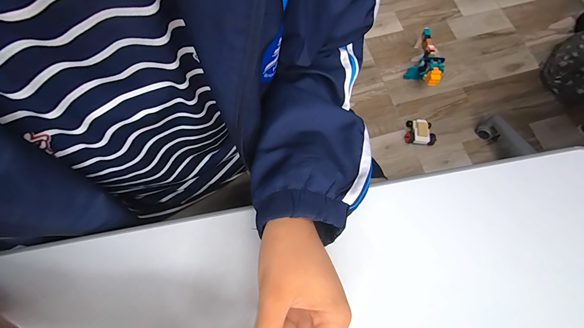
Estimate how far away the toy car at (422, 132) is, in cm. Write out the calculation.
Edges: (403, 137), (436, 137)
Physical size ≈ 10.9 cm
Size in the image = 436 − 403 = 33 px
Focal length ≈ 290 px
Depth = focal length × physical size / size in the image = 290 × 10.9 / 33 = 95.8 cm
